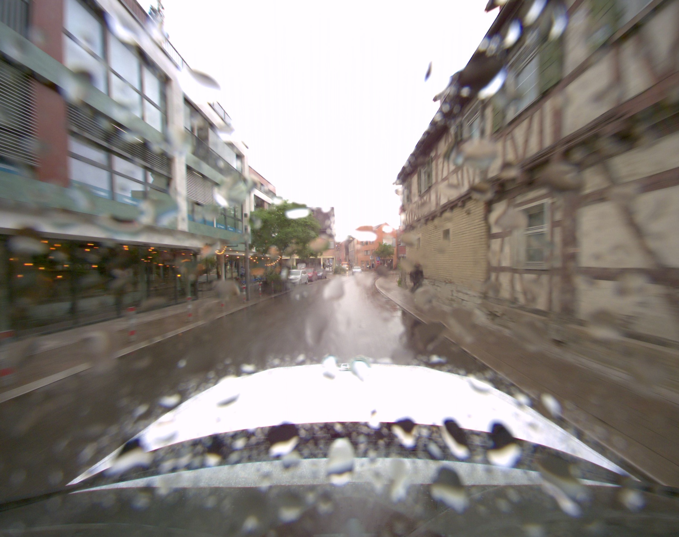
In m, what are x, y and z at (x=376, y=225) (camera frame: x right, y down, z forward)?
(9.12, -11.63, 72.16)

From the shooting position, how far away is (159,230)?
9185 mm

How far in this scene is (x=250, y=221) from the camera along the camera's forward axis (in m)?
17.2

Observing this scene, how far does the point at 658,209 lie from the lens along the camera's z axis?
3078mm

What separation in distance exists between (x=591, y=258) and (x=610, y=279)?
1.37 ft

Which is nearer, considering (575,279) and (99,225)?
(575,279)

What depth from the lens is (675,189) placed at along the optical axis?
2912 mm

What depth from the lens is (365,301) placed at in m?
11.3

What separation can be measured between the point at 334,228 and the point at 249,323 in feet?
137

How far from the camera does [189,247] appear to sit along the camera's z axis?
11.5m

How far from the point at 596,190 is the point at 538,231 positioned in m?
1.47

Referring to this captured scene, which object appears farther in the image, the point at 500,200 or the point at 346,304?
the point at 346,304

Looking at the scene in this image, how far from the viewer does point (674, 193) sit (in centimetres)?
292

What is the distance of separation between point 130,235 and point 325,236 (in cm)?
4418

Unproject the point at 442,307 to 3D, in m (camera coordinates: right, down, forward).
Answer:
(3.41, 1.39, 8.79)

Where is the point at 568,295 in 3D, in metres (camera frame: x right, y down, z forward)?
(3.79, 0.47, 4.30)

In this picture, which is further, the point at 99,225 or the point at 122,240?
the point at 122,240

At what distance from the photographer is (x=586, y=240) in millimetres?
3970

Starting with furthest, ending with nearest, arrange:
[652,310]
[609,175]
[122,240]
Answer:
1. [122,240]
2. [609,175]
3. [652,310]

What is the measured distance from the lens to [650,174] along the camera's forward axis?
3172 mm

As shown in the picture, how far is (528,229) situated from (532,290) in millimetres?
1318

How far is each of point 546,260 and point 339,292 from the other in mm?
11412

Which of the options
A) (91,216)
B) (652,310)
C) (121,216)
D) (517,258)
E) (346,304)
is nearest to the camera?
(652,310)
